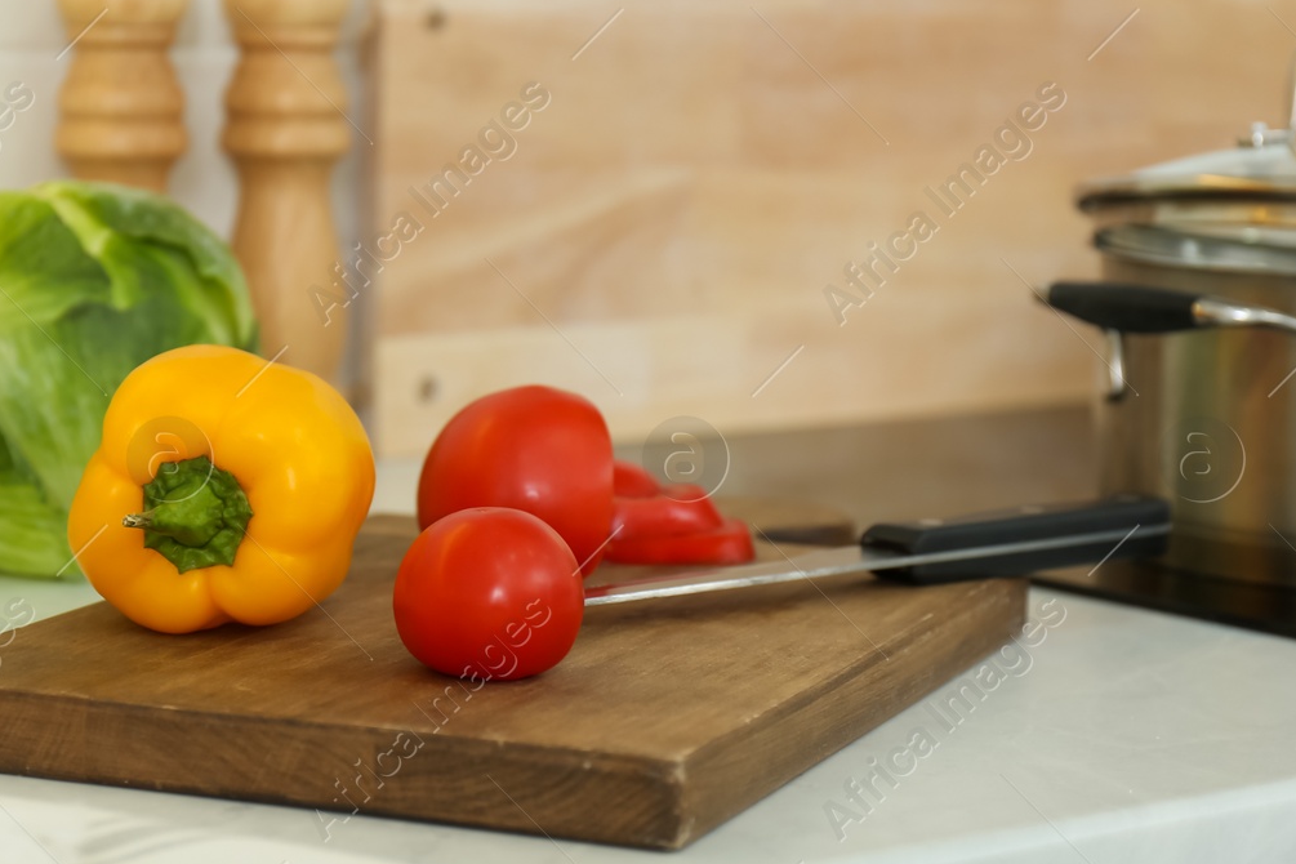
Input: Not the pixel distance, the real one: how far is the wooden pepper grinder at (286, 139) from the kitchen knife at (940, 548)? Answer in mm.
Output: Approximately 374 millimeters.
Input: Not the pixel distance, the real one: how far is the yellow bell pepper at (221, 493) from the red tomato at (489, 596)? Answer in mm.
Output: Approximately 101 millimeters.
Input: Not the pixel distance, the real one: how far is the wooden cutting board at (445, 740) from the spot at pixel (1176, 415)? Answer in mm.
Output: Approximately 380 millimeters.
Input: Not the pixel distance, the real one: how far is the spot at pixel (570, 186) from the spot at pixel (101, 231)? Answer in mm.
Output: Approximately 315 millimeters.
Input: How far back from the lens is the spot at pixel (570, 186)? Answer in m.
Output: Approximately 1.279 meters.
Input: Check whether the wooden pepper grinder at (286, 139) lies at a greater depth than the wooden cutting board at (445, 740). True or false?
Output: True.
